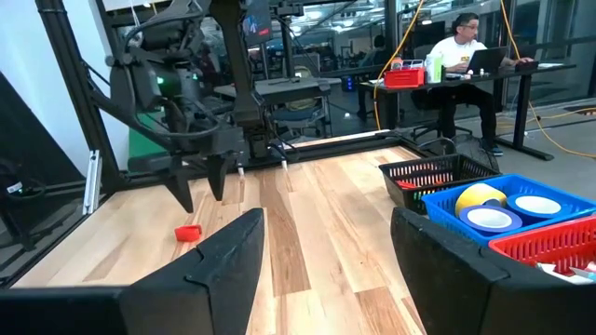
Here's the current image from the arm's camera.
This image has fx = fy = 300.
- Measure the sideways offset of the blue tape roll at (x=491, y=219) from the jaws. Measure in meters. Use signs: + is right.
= +0.202
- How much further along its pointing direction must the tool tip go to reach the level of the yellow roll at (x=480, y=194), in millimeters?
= 249
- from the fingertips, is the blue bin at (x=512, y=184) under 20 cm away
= No.
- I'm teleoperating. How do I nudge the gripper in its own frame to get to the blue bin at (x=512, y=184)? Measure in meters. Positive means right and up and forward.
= +0.281, -0.111, +0.288
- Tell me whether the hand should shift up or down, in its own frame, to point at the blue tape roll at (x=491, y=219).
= down
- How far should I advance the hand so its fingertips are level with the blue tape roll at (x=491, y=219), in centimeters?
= 20.2
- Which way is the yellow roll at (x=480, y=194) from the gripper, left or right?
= right
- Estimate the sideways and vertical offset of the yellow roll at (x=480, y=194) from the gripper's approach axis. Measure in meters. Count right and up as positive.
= +0.214, -0.108
